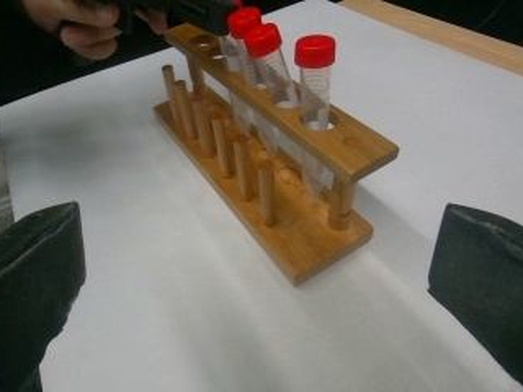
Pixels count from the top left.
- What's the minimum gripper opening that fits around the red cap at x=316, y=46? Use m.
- 0.019m
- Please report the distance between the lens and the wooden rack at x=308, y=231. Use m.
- 0.245m
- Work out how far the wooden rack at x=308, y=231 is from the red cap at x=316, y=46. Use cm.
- 12.0cm
